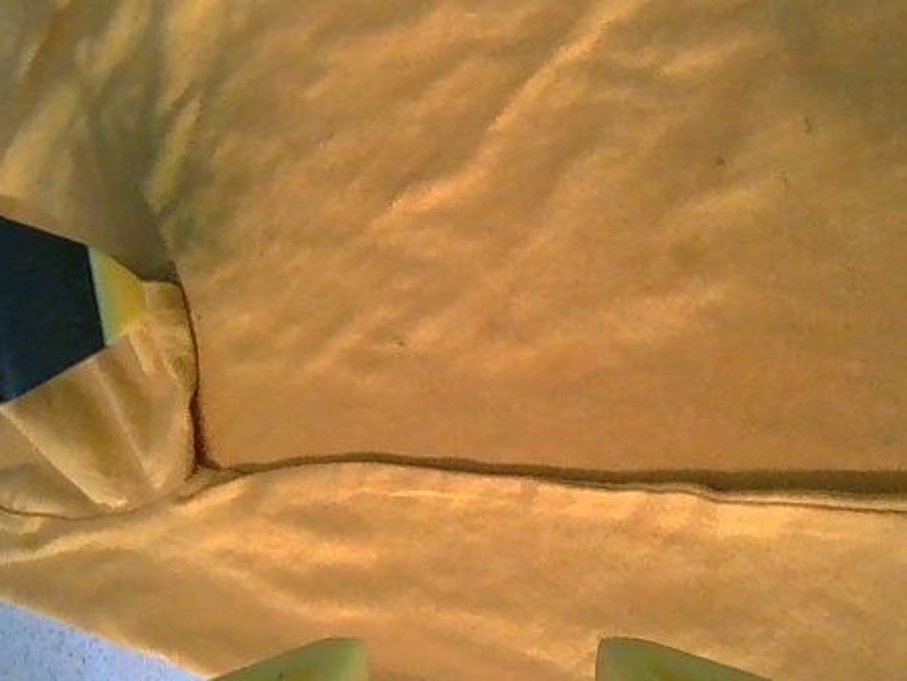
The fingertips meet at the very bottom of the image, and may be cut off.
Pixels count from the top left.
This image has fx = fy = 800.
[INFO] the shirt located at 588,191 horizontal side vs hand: right
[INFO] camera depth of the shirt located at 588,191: 22.3 cm
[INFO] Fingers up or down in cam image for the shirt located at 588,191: up
